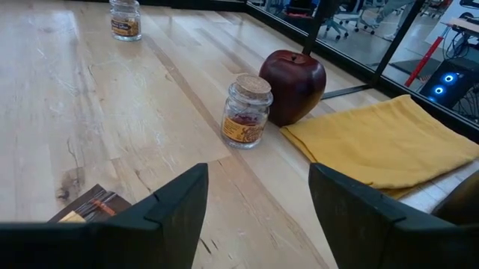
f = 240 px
From one end to the other, the cork-topped jar at pixel column 245, row 110 is roughly 2.6 inches.
A gripper closing on the cork-topped jar at pixel column 245, row 110 needs an opening of about 1.5 inches.
The distance from the camera to the dark red apple at pixel column 297, row 76 is 8.8 inches.
The yellow cloth at pixel column 385, row 144 appears at a camera distance of 10.6 inches.
